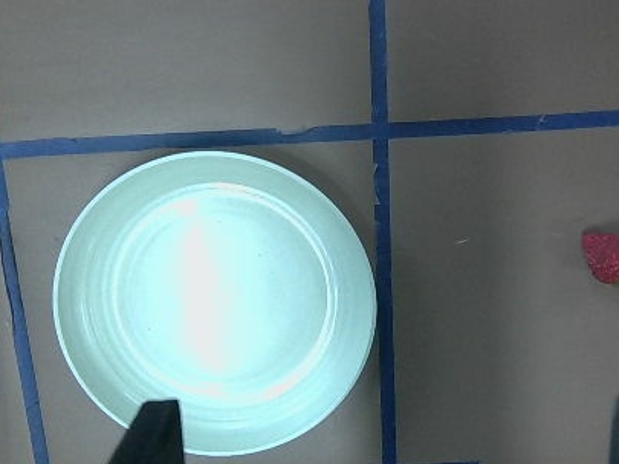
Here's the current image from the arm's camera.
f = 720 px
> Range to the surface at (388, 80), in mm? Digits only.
433
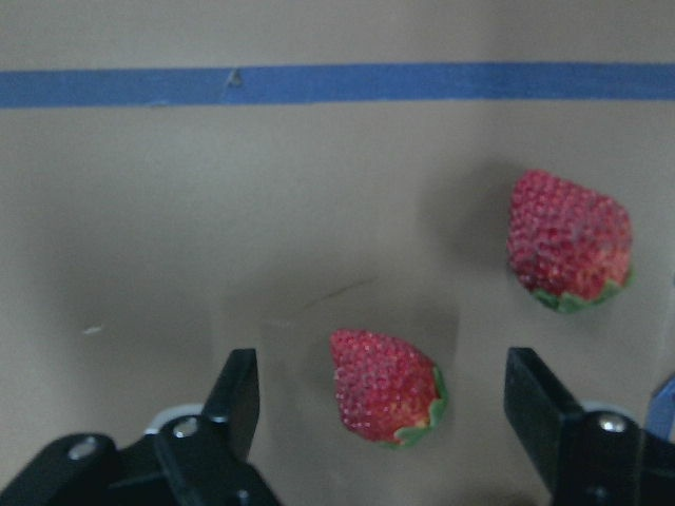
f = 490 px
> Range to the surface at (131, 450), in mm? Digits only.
105
